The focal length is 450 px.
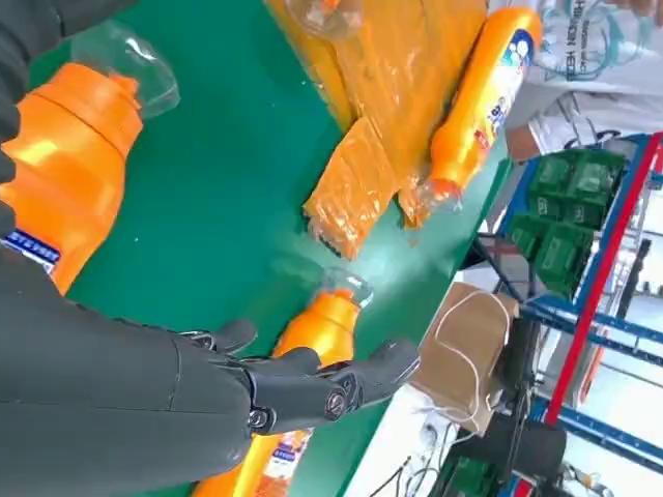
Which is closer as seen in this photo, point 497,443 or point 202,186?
point 202,186

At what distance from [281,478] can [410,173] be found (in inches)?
15.60

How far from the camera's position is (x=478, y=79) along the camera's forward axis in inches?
23.79

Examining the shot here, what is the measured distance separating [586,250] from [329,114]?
2723mm

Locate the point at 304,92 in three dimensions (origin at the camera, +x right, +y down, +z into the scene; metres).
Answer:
(-0.026, -0.145, 0.416)

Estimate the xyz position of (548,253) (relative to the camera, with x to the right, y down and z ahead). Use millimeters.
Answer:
(1326, 28, 2780)

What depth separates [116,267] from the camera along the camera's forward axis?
1.055 ft

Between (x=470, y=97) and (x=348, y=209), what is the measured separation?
0.25m

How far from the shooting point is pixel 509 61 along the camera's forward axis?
0.61 m

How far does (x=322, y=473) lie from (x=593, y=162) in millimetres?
2931

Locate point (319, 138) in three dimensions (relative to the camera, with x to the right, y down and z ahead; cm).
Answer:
(-1.2, -11.0, 44.9)

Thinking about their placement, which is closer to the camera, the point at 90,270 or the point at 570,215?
the point at 90,270

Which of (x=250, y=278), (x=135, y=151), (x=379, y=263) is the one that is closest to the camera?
(x=135, y=151)

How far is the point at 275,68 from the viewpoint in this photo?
0.38m

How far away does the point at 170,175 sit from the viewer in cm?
33.3

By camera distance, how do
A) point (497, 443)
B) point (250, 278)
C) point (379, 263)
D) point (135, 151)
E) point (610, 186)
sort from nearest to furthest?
point (135, 151) < point (250, 278) < point (379, 263) < point (497, 443) < point (610, 186)

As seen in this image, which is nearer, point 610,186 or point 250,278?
point 250,278

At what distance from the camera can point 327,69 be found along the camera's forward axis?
430 millimetres

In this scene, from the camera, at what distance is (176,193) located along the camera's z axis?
0.34 metres

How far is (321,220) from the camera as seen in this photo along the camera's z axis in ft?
1.55

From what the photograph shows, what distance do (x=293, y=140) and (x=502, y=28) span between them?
38.1 cm

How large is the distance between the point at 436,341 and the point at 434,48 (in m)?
0.50

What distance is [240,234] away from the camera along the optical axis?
16.00 inches
